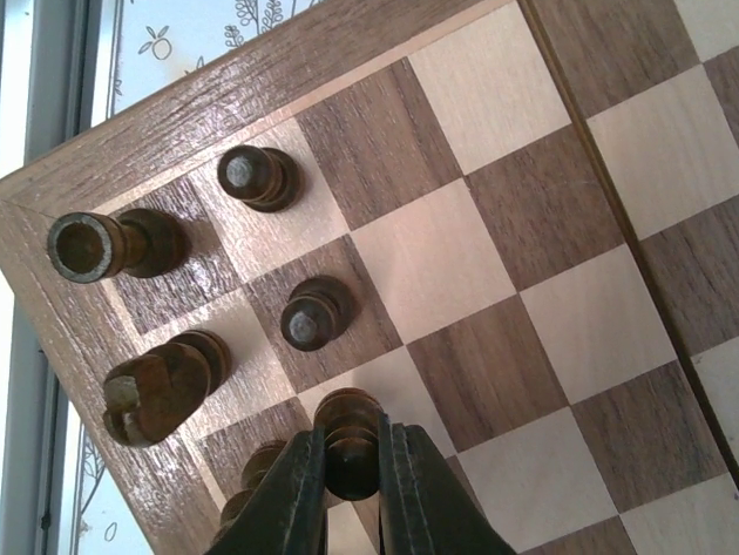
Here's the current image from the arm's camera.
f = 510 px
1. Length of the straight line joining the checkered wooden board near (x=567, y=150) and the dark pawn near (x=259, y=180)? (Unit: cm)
7.1 cm
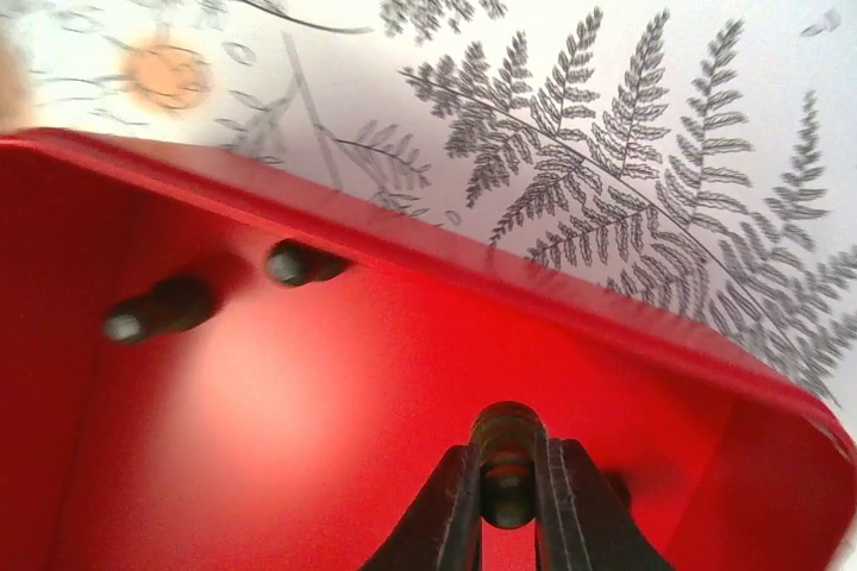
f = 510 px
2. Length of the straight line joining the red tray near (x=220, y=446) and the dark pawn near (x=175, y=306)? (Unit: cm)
4.9 cm
